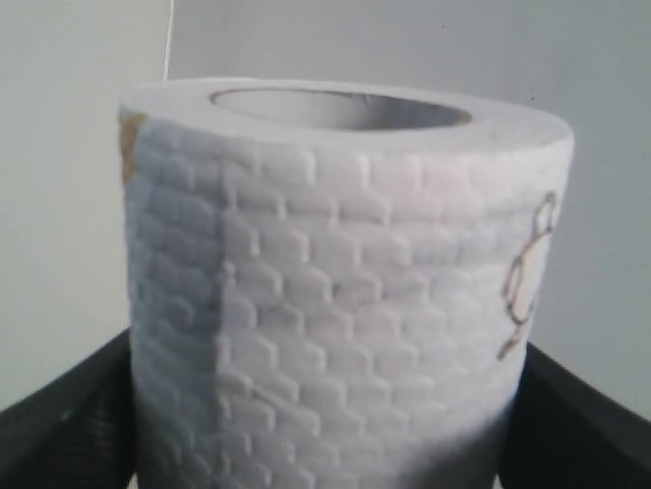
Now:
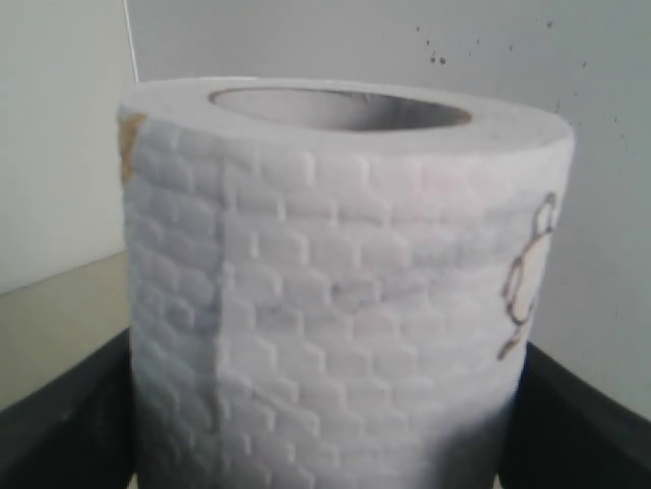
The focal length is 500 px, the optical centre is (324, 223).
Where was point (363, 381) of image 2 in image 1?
moved
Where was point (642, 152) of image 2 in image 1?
out of view
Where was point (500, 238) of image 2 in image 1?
moved
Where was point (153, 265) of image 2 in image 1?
moved
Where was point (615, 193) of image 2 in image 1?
out of view
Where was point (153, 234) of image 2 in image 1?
moved
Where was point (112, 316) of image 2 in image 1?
out of view
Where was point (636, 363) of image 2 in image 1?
out of view
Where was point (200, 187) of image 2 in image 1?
moved
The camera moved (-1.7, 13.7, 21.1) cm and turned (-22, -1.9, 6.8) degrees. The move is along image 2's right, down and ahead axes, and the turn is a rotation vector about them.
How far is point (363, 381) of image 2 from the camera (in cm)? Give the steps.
Same point in image 1: it moved, so can't triangulate
Estimated depth ≈ 6.6 cm
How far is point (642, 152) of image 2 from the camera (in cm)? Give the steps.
Same point in image 1: out of view, so can't triangulate
Estimated depth ≈ 38.0 cm
